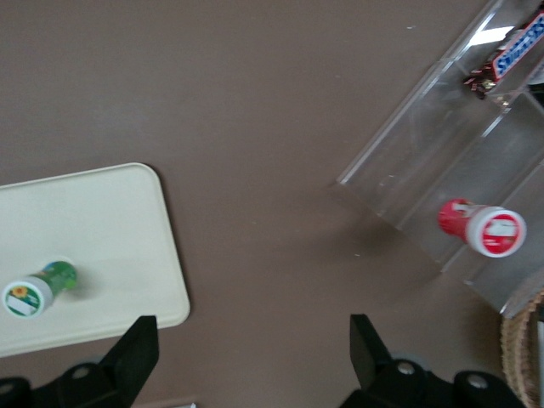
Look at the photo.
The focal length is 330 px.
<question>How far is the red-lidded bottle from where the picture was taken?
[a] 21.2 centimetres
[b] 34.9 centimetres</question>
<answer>b</answer>
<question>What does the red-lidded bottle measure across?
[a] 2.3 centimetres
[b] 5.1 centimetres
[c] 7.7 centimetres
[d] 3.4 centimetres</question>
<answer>b</answer>
